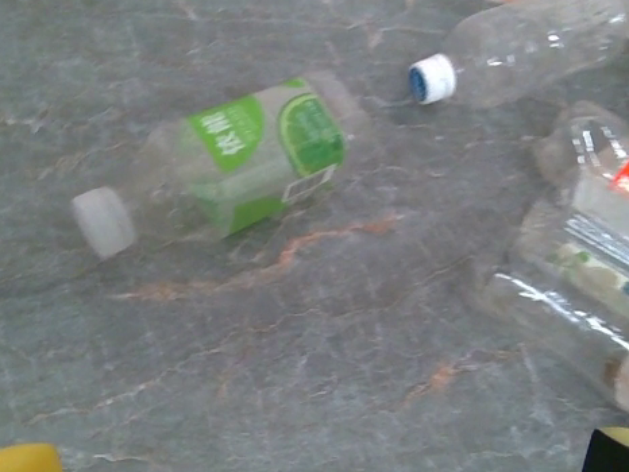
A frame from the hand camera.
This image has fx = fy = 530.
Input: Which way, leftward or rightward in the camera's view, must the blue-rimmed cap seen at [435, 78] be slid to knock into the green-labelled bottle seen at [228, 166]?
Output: Leftward.
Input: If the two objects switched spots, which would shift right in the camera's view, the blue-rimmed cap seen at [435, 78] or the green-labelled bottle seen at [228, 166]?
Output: The green-labelled bottle.
